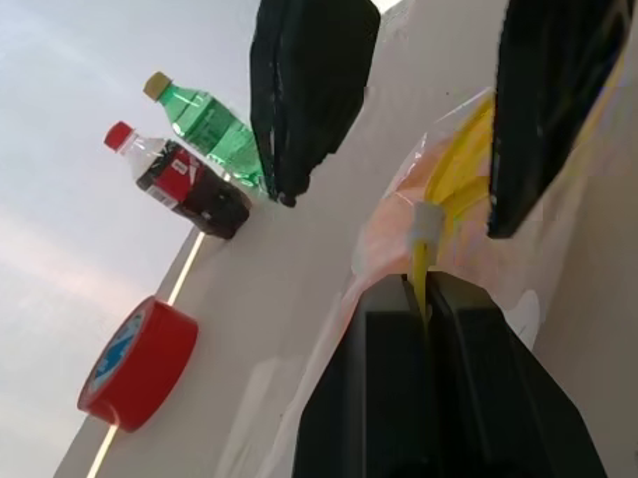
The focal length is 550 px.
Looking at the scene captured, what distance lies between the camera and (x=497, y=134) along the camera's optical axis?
0.085 meters

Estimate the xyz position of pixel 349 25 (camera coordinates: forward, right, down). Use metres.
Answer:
(0.130, 0.007, -0.050)

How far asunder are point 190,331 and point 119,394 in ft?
0.251

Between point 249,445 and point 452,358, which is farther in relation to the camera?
point 249,445

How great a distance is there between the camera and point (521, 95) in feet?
0.266

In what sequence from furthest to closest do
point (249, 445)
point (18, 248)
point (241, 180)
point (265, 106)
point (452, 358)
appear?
point (18, 248) → point (241, 180) → point (249, 445) → point (265, 106) → point (452, 358)

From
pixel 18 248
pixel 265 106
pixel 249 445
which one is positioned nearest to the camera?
pixel 265 106

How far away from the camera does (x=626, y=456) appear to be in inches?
5.16

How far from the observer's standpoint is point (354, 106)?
0.443ft

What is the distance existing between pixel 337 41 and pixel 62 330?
2.704ft

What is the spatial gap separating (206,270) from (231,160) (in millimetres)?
127

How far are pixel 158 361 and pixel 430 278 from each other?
420 millimetres

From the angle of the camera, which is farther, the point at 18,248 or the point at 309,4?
the point at 18,248

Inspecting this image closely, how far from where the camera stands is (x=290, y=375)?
0.311 metres

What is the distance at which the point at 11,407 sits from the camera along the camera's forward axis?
2.521 ft

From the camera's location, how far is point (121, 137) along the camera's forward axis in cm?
55.9

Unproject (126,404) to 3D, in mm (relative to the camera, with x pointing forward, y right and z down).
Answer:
(469, -159, 138)

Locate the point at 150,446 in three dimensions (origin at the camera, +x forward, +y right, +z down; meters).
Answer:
(0.431, -0.128, 0.160)

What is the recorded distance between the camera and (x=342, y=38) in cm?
12.8

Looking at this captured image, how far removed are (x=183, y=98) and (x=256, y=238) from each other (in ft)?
0.599

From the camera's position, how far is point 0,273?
31.86 inches

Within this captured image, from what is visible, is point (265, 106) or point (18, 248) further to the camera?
point (18, 248)
